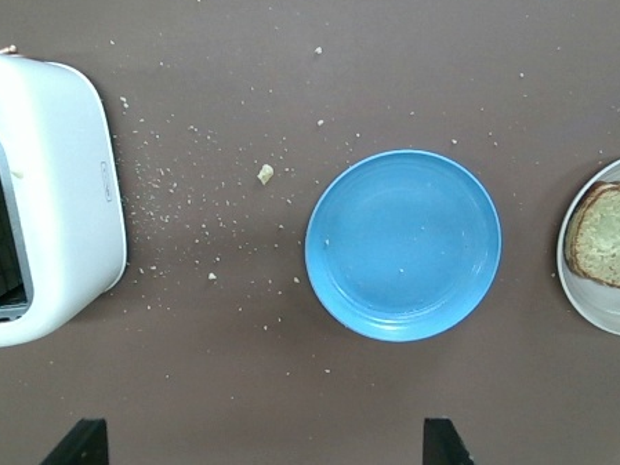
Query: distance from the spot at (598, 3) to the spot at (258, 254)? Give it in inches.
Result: ~16.5 in
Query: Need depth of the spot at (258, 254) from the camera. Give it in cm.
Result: ~55.9 cm
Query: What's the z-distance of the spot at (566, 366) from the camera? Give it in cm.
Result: ~59.8 cm
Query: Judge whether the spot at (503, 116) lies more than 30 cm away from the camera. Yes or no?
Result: yes
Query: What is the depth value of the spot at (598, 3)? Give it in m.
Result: ~0.520 m
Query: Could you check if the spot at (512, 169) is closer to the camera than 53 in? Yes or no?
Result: yes
